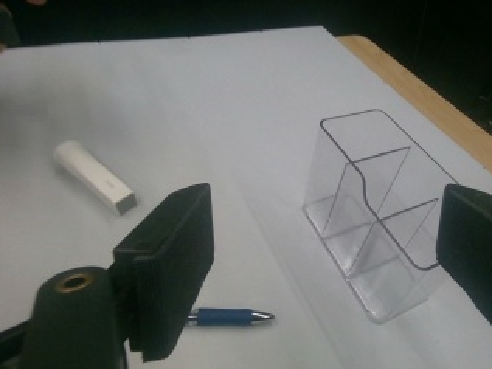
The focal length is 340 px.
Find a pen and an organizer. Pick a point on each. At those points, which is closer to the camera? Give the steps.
Pen: at (205, 317), depth: about 23.3 cm
Organizer: at (379, 182), depth: about 27.9 cm
Depths: 23.3 < 27.9
Closer to the camera: pen
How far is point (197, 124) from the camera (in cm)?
39.4
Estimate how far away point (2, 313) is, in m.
0.23
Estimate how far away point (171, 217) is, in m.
0.07
